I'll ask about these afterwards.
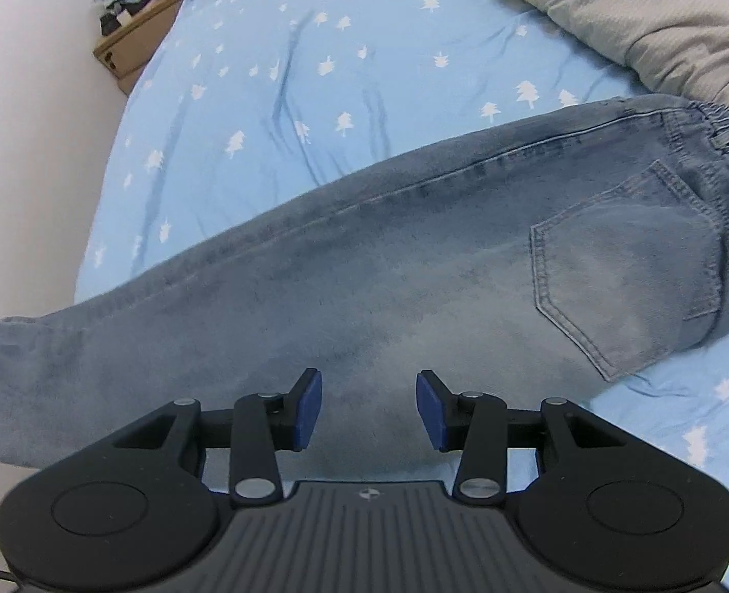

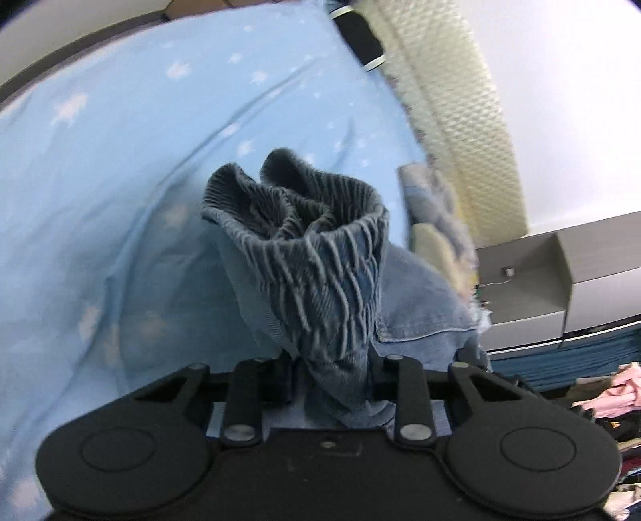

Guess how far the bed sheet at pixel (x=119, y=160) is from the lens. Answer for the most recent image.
219 millimeters
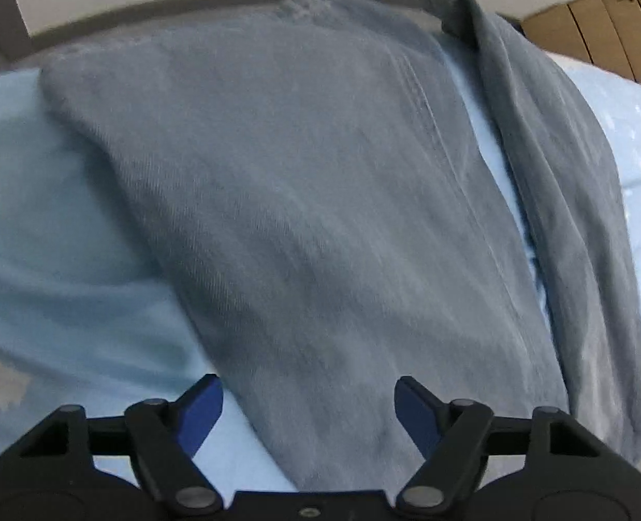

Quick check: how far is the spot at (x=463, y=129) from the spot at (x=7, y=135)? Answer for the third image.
321 millimeters
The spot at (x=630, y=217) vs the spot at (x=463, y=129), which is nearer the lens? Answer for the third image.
the spot at (x=463, y=129)
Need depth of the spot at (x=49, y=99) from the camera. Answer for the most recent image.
166 millimeters
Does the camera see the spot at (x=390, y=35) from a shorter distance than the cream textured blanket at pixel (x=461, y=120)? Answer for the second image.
yes
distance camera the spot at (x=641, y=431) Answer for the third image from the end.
232 millimeters
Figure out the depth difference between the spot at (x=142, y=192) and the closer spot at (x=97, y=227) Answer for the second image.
42 millimeters
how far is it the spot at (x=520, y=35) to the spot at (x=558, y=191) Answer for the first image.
307 millimeters
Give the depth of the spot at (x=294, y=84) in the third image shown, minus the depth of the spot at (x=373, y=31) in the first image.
-265 millimeters
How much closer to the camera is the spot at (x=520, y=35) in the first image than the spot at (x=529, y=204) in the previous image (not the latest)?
1240 millimeters
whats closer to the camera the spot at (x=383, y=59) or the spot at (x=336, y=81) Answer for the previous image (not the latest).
the spot at (x=336, y=81)
